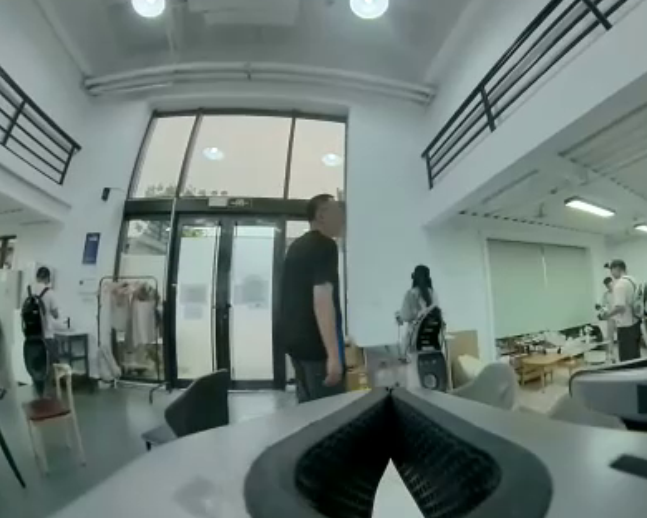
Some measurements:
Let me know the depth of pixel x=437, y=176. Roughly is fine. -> ~11 ft.
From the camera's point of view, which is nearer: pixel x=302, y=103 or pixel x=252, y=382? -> Pixel x=252, y=382.
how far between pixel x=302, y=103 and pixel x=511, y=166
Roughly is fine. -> ~11 ft.
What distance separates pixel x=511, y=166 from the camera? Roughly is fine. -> ~6 ft.
